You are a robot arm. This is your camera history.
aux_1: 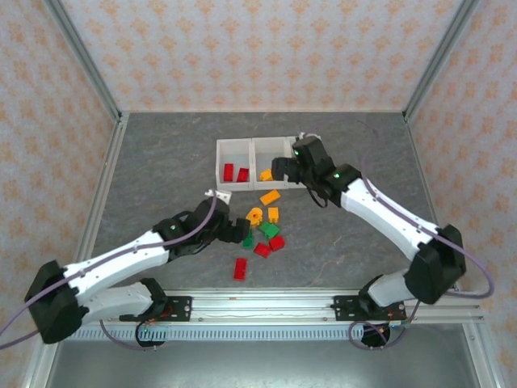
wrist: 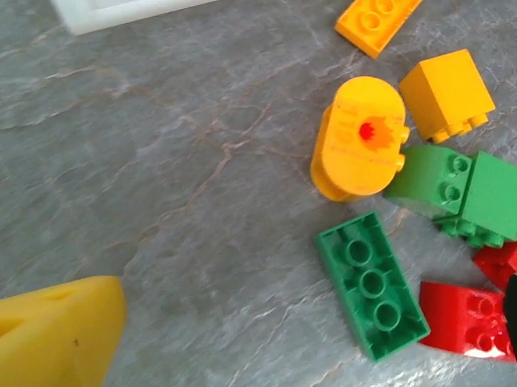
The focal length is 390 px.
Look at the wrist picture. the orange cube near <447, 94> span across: 4 centimeters.
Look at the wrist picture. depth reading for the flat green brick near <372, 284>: 19 centimeters.
